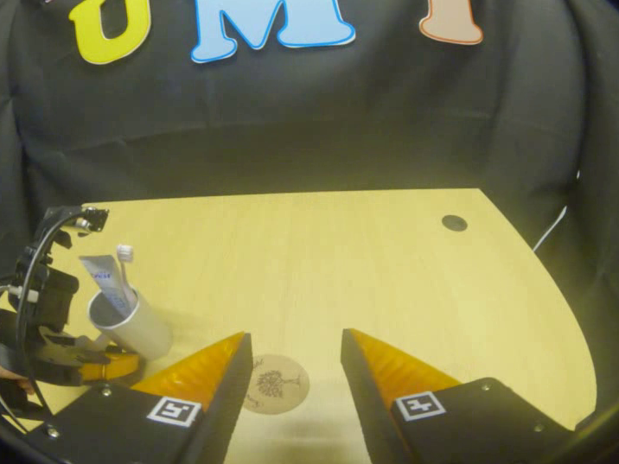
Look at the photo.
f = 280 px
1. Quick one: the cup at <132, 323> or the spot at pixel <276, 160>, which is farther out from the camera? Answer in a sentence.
I think the spot at pixel <276, 160>.
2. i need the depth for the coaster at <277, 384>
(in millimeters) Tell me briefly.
About 270 millimeters.
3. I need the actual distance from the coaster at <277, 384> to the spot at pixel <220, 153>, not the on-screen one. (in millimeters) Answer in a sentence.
They're about 590 millimeters apart.
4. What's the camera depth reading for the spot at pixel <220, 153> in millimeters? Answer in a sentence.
It's 640 millimeters away.
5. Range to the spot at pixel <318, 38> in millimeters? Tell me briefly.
About 417 millimeters from the camera.
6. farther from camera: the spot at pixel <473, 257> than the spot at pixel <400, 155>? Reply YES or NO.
NO
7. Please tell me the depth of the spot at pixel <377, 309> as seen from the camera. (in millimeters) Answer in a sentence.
It's 361 millimeters away.
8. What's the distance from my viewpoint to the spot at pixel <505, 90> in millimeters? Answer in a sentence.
It's 407 millimeters away.
